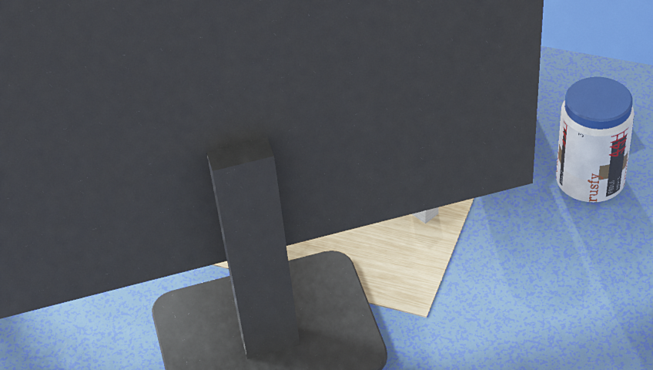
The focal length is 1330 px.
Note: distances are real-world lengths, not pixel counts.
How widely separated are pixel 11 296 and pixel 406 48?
429mm

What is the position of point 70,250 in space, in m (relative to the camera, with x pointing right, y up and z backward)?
(-0.232, -0.060, -1.202)

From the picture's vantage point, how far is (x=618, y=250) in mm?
1419

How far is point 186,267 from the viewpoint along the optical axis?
125.9 cm

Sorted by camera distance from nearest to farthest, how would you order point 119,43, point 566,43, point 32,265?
point 119,43, point 32,265, point 566,43

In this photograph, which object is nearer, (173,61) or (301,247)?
(173,61)

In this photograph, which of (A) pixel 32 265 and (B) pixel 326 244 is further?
(B) pixel 326 244

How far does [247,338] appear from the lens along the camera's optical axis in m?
1.31

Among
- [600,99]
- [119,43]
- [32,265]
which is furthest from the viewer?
[600,99]

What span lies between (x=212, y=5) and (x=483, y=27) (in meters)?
0.25

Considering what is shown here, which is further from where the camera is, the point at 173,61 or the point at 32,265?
the point at 32,265

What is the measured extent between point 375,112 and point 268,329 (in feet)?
0.87

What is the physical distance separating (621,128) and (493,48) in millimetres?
282

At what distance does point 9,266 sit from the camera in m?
1.19

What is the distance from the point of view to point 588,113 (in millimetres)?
1386

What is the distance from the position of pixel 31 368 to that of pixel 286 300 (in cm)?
28.6

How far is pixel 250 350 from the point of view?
1329mm

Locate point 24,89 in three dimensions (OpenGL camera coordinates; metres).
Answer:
(-0.242, 0.077, -1.062)

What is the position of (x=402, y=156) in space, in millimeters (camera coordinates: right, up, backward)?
(71, 26, -1235)

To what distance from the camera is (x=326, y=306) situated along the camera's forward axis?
1.38 m

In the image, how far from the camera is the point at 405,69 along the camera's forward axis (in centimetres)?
116.0

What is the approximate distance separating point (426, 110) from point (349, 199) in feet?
0.39

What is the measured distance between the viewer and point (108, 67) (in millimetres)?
1070
